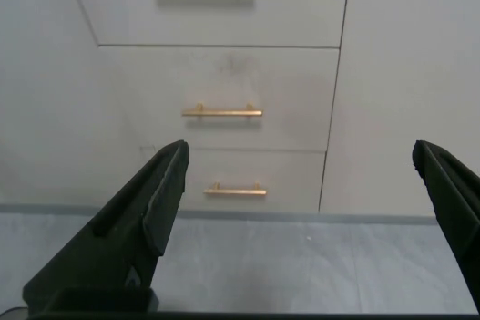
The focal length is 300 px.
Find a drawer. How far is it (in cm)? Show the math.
Location: (176, 18)
Endpoints: (89, 19), (342, 19)
Size in pixels = 342 - 89 = 253 px
Actual size ≈ 40.1 cm
Distance from the camera = focal length × actual size / size in pixels = 300 × 40.1 / 253 = 47.5 cm
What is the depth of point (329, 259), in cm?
73.2
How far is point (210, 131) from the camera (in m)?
0.630
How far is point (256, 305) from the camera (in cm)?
65.8
